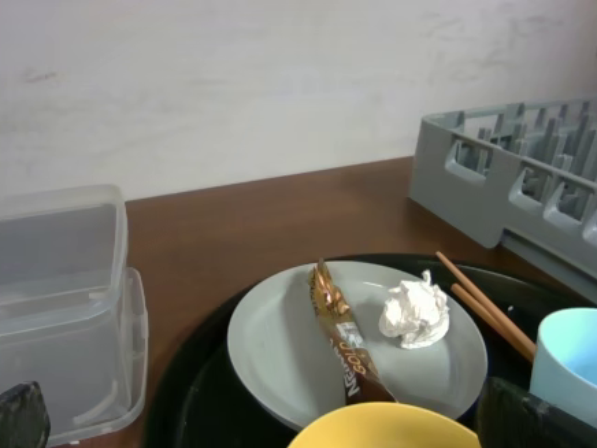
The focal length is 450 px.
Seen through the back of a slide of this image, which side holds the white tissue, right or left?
left
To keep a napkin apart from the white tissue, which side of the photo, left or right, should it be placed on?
left
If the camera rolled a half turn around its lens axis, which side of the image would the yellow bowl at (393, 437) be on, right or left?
left
